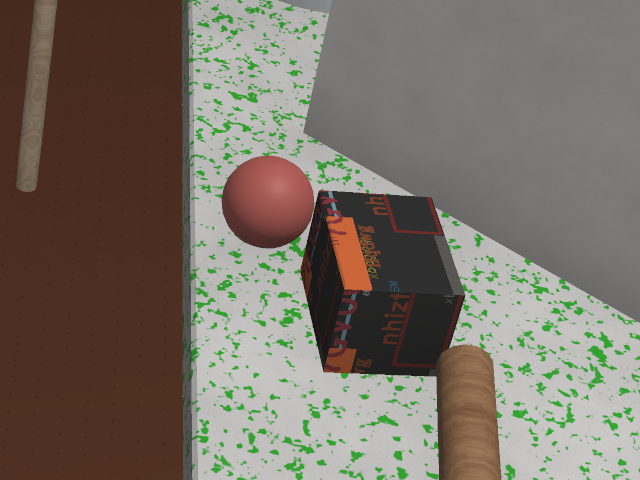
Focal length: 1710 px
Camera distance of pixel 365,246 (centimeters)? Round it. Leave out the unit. 73
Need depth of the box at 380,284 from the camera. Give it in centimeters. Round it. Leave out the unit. 71
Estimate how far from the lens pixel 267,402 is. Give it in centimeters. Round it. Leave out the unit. 71
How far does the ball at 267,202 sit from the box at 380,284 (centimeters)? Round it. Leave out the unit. 8
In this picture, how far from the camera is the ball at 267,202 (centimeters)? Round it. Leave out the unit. 77
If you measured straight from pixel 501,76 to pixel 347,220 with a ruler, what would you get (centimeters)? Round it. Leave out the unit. 11
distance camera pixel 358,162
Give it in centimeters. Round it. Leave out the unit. 87
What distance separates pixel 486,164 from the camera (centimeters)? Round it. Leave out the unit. 82
